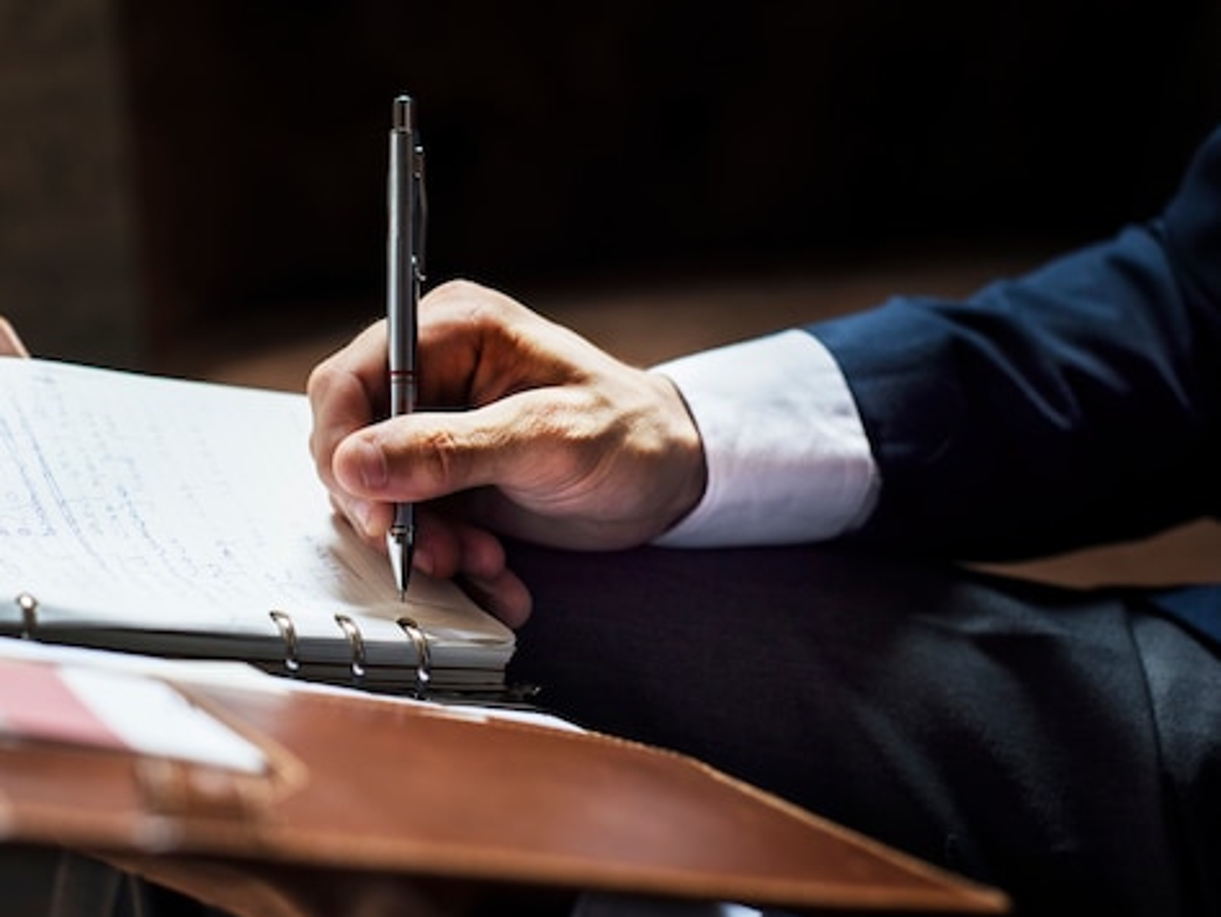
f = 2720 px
**Question:** From the camera, how far is the pen at pixel (403, 302)? Measure in inches. Leave out the unit.
**Answer:** 29.0

**Question:** How long would a straight line from the notebook at pixel (47, 513) to the pen clip at pixel (418, 209) be? Measure in inches. Leave out the unit.
**Answer:** 5.6

**Question:** distance the spot at pixel (305, 660) and the pen at pixel (403, 302)
Measure in inches. Leave out the unit.
**Answer:** 4.5

**Question:** Looking at this photo, would you say the spot at pixel (740, 537) is nearer to the camera than the spot at pixel (305, 660)?
**Answer:** no

**Question:** Report the depth value at the pen clip. Measure in inches. Leave out the unit.
**Answer:** 30.0

**Question:** Any idea how far the spot at pixel (838, 614) is from the spot at pixel (740, 537)? Measure in inches. Leave out the unit.
**Answer:** 1.6

**Question:** Camera distance of the notebook at pixel (47, 513)? Measure in inches. Leave out the unit.
**Answer:** 27.6

**Question:** Give the depth of the spot at pixel (838, 614) relative to the camera. Measure in inches. Leave out the unit.
**Answer:** 30.8

